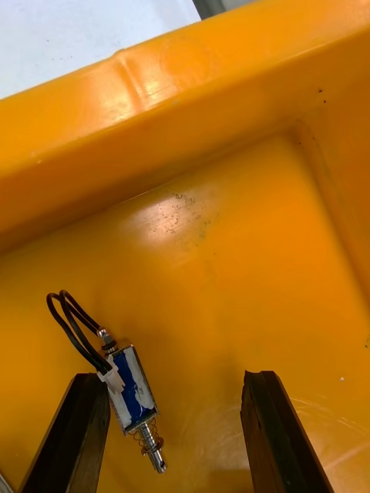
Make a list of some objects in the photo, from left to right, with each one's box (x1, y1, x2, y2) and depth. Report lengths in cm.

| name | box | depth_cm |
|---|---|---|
| yellow plastic bin | [0, 0, 370, 493] | 13.6 |
| small solenoid | [47, 290, 167, 473] | 11.4 |

